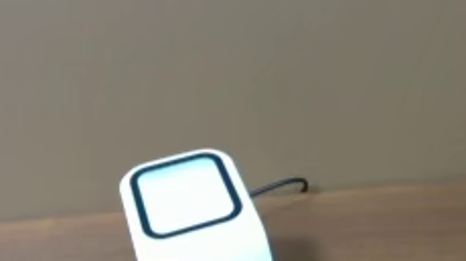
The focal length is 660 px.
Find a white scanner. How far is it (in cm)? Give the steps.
Position in the image: (197, 231)
Opposite edges: (135, 254), (258, 220)
Apparent span = √((258 - 135)² + (254 - 220)²) = 128 px
Physical span ≈ 8.8 cm
Distance from the camera = focal length × physical span / apparent span = 660 × 8.8 / 128 = 45.4 cm
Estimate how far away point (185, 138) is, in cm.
62.8
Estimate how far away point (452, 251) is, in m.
0.499
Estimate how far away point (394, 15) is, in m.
0.553
